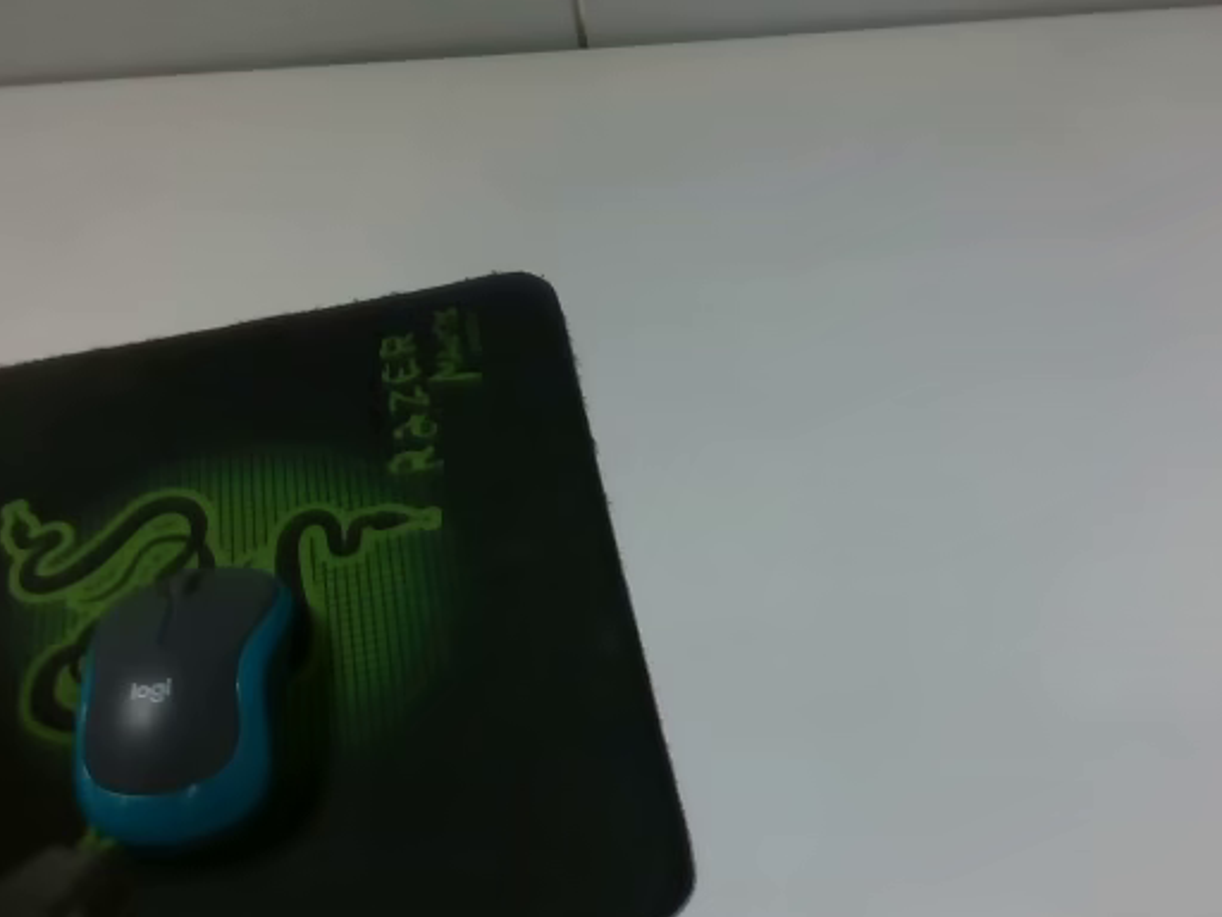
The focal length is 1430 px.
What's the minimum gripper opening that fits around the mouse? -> 5.3 cm
